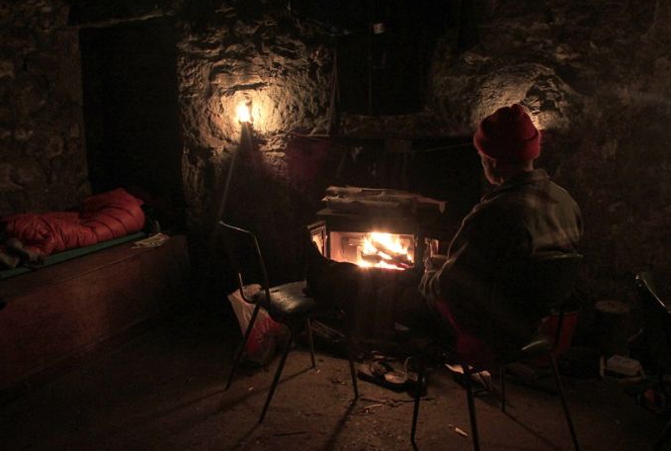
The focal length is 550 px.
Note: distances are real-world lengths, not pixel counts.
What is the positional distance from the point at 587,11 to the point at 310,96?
240cm

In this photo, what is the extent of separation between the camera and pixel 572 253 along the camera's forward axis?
276 cm

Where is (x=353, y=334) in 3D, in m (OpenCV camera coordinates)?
(0.15, 0.93, 4.71)

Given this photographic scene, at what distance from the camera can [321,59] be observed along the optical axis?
495 centimetres

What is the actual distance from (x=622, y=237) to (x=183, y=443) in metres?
3.69

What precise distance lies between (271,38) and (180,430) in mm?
3516

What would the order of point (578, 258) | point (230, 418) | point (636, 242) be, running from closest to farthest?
1. point (578, 258)
2. point (230, 418)
3. point (636, 242)

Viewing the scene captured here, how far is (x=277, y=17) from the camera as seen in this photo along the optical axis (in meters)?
5.10

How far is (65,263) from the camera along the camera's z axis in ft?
15.3

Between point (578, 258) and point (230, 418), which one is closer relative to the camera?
point (578, 258)

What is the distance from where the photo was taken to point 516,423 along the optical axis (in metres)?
3.64

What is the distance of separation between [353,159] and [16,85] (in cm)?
344

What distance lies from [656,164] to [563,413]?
6.89 feet

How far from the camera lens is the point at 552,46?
4.38 meters

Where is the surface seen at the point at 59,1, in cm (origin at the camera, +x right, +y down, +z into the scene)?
(-292, -237, 572)

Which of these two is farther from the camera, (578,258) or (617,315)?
(617,315)

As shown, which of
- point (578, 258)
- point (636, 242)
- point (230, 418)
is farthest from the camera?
point (636, 242)

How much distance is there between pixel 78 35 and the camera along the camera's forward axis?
5.95 metres

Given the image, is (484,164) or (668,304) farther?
(668,304)

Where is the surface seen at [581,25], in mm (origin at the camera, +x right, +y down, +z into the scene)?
(1949, -1587, 4306)

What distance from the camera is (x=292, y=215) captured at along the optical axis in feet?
17.8

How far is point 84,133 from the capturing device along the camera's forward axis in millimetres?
6137

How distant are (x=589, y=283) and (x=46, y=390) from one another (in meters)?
4.40
